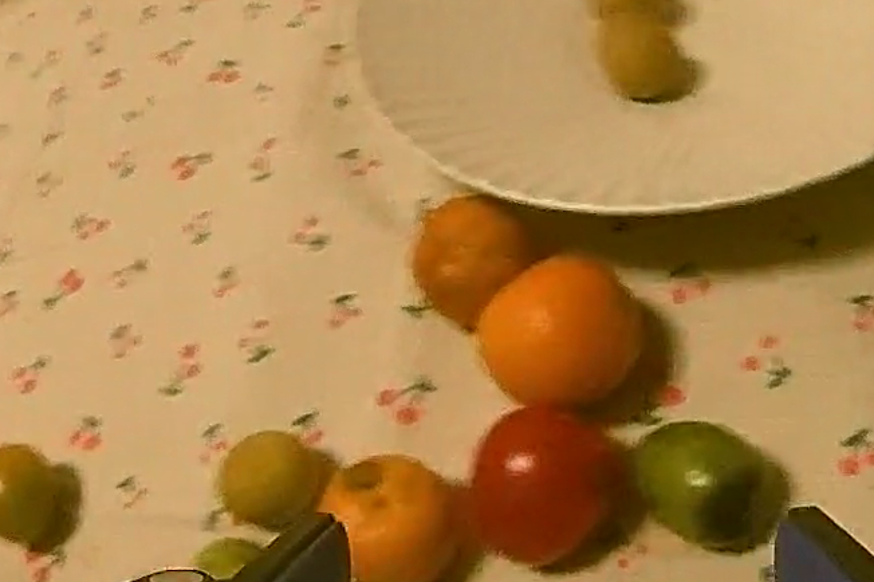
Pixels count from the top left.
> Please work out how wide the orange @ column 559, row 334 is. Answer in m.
0.039 m.
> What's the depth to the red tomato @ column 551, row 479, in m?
0.225 m.
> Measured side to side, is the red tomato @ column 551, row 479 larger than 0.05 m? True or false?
False.
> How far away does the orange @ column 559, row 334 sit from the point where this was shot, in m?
0.241 m.
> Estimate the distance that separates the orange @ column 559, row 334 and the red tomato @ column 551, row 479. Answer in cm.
3.6 cm.
